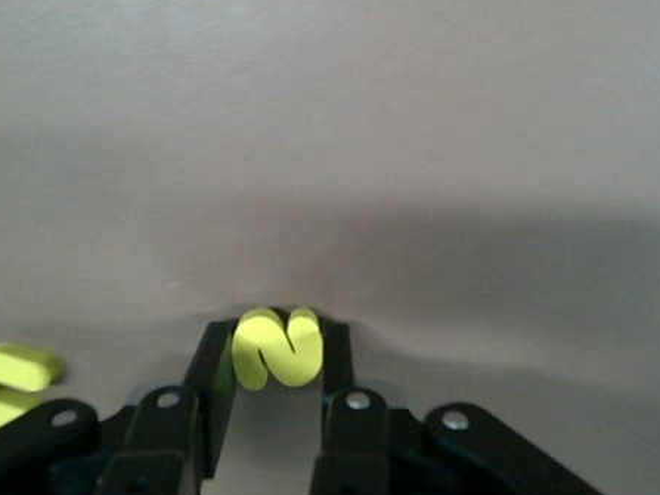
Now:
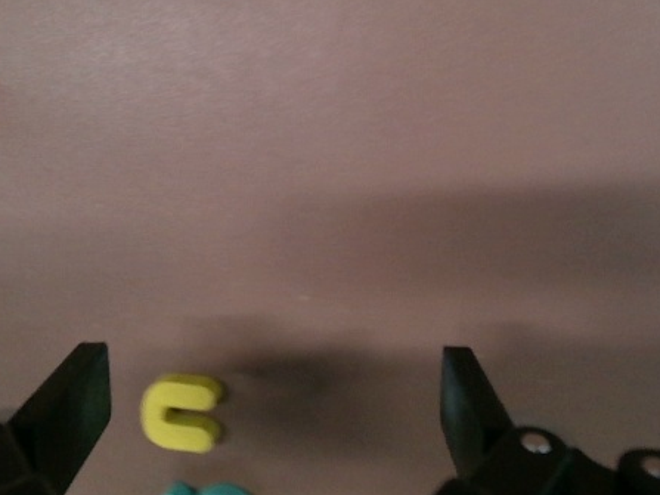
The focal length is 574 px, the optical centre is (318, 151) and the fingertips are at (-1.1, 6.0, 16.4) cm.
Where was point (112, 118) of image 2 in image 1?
out of view
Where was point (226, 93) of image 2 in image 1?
[130, 33]
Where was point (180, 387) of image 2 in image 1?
[11, 361]
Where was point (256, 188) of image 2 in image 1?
[144, 150]
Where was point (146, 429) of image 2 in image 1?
out of view
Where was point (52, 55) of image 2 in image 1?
out of view
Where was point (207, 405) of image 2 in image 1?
[37, 385]
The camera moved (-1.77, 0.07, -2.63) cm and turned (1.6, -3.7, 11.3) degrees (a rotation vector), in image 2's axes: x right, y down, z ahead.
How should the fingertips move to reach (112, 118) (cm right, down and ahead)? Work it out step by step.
Match in image 1: out of view, so can't triangulate
Depth ≈ 19.7 cm
Right of the camera = (x - centre x) · depth / focal length = (112 - 318) · 19.7 / 574 = -7.1 cm
Down from the camera = (y - centre y) · depth / focal length = (118 - 151) · 19.7 / 574 = -1.1 cm
Offset = (right, down, depth) - fingertips = (-7.1, -1.1, 19.7) - (-1.1, 6.0, 16.4) = (-6.0, -7.1, 3.3) cm
Between the fingers? no
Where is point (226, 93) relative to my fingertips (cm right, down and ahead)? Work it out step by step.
Match in image 1: (130, 33)
Lens distortion: small
Corrected for the turn = (130, 33) rotated by (-1.6, 3.7, -11.3) degrees = (153, 86)
Shift in x = 153 - 226 = -73 px
Pixels from centre = 153 - 318 = -165 px
Depth = (focal length · move right - pixels from centre · move ahead) / shift = (574 · (-1.77) - (-165) · (-2.63)) / (-73) = (-1015.98 - 433.95) / (-73) = -1449.93 / (-73) = 19.9 cm
Right of the camera = (x - centre x) · depth / focal length = (226 - 318) · 19.9 / 574 = -3.2 cm
Down from the camera = (y - centre y) · depth / focal length = (93 - 151) · 19.9 / 574 = -2.0 cm
Offset = (right, down, depth) - fingertips = (-3.2, -2.0, 19.9) - (-1.1, 6.0, 16.4) = (-2.1, -8.0, 3.5) cm
Between the fingers? no
